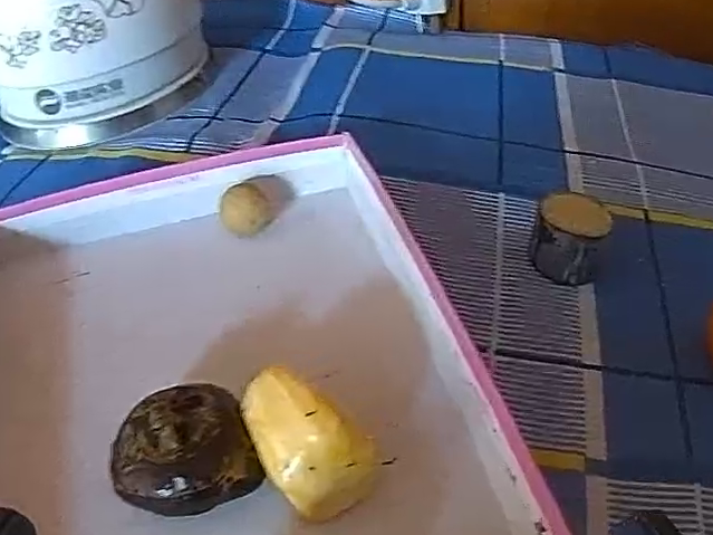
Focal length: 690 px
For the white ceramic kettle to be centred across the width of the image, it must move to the right.
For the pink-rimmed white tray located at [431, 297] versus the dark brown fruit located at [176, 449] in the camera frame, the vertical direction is up.
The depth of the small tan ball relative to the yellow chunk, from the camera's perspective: farther.
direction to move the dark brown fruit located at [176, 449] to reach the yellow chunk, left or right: right
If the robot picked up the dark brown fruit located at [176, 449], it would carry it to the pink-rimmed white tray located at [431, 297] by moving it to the right in the frame.
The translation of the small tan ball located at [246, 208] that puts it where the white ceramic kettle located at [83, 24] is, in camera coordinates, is 10.0cm to the left, 11.6cm up and 4.6cm forward.
